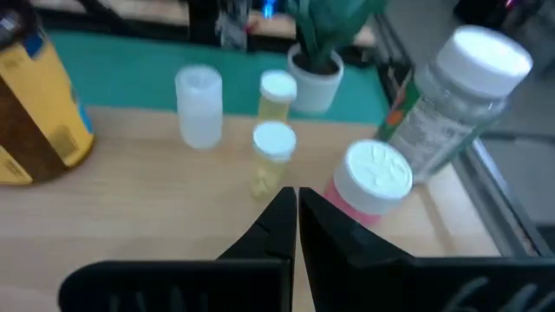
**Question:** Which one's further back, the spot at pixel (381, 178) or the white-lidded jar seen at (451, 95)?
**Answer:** The white-lidded jar seen at (451, 95).

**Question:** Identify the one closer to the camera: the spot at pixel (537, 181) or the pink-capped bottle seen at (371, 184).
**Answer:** The pink-capped bottle seen at (371, 184).

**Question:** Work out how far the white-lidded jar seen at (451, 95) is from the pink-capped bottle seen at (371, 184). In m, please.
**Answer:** 0.092 m.

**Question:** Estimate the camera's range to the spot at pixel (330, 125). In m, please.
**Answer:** 0.275 m.

